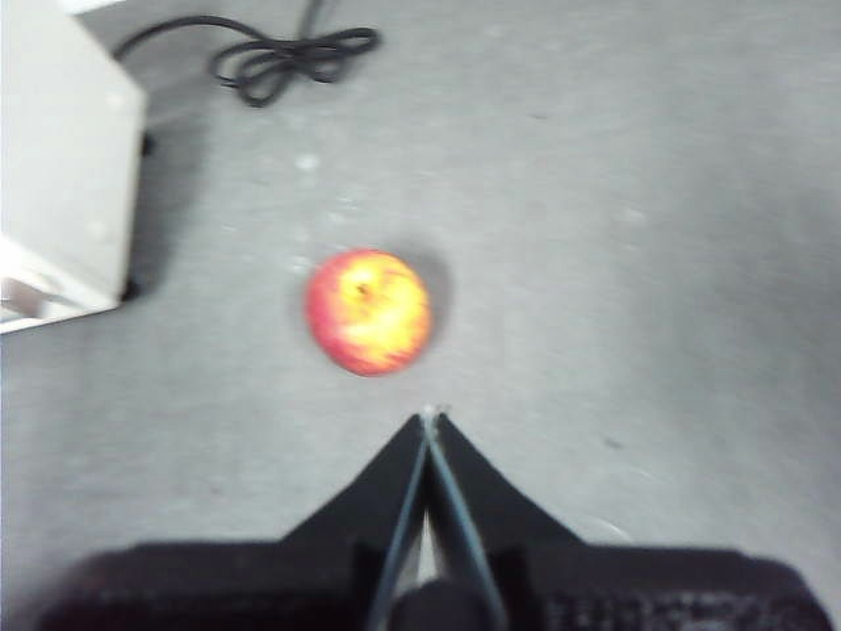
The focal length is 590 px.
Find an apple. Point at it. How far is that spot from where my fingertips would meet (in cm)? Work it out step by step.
Where the fingertips would meet: pixel (430, 427), depth ≈ 13.4 cm
Apple: pixel (369, 312), depth ≈ 33.8 cm
Forward = object depth - fingertip depth = 33.8 - 13.4 = 20.4 cm
Right of the fingertips ≈ -3.5 cm
Down from the fingertips ≈ -2.7 cm
Distance = √(forward² + right² + down²) = √(20.4² + (-3.5)² + (-2.7)²) = 20.9 cm
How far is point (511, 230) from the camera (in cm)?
40.9
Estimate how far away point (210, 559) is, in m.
0.055
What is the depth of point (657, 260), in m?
0.375
